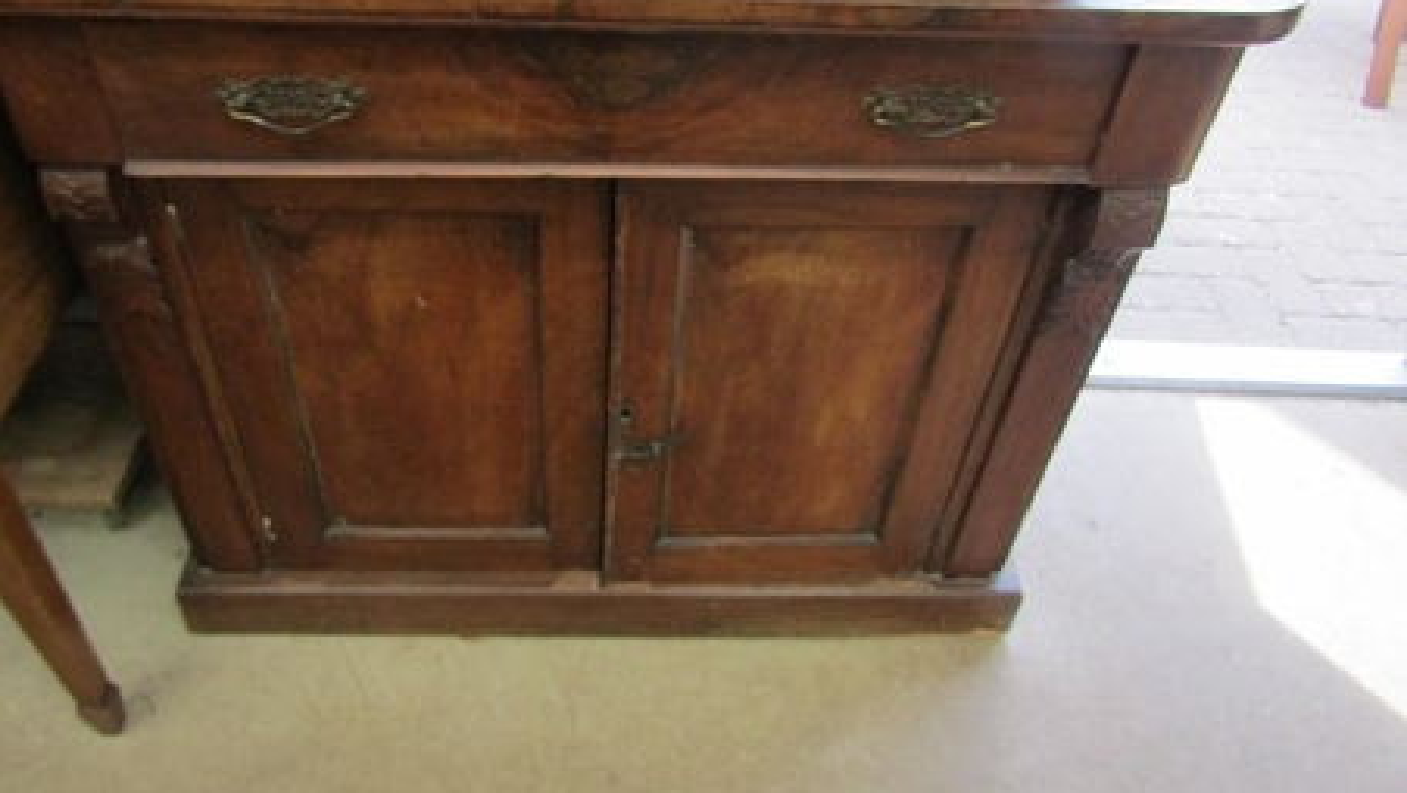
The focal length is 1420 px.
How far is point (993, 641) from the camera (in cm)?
168.7
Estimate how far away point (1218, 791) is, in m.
1.544
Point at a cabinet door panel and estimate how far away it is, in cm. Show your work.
Pixel: (410, 363)
Edges: (191, 182), (597, 541)
Apparent size = √((597 - 191)² + (541 - 182)²) = 542 px
Real size ≈ 53.2 cm
Distance = focal length · real size / apparent size = 1420 · 53.2 / 542 = 139.4 cm
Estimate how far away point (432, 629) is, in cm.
166.7
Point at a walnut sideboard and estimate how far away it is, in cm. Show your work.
Pixel: (609, 245)
Edges: (85, 263), (1162, 216)
Apparent size = √((1162 - 85)² + (263 - 216)²) = 1078 px
Real size ≈ 98.3 cm
Distance = focal length · real size / apparent size = 1420 · 98.3 / 1078 = 129.5 cm
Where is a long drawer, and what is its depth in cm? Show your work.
Pixel: (594, 98)
Edges: (98, 79), (1109, 107)
Apparent size = √((1109 - 98)² + (107 - 79)²) = 1011 px
Real size ≈ 83.3 cm
Distance = focal length · real size / apparent size = 1420 · 83.3 / 1011 = 117.0 cm
